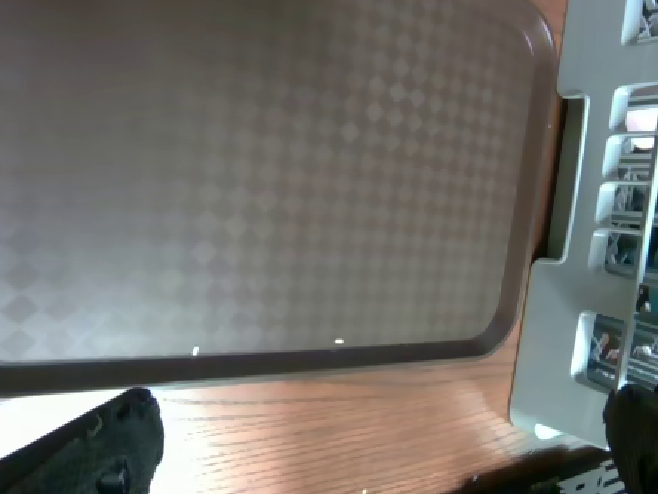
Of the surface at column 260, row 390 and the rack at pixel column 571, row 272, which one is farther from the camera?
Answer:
The rack at pixel column 571, row 272.
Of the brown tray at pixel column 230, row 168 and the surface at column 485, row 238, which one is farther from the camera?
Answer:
The surface at column 485, row 238.
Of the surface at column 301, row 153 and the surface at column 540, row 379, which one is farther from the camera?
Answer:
The surface at column 540, row 379.
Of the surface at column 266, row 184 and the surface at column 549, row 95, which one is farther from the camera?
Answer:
The surface at column 549, row 95.
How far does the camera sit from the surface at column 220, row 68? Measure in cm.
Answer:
Looks like 28.8 centimetres.
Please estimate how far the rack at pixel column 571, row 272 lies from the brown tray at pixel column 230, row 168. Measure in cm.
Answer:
~29.2 centimetres
